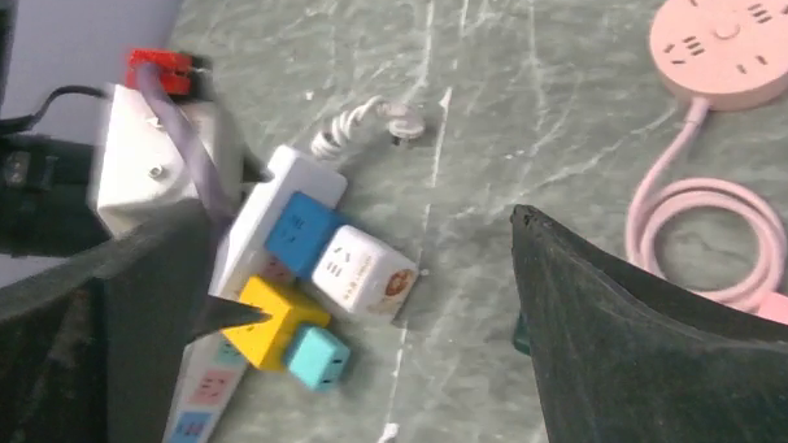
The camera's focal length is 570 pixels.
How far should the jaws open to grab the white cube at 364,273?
3.0 in.

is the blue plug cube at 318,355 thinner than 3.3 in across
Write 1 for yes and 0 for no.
1

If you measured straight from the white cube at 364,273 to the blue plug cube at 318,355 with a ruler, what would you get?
3.2 in.

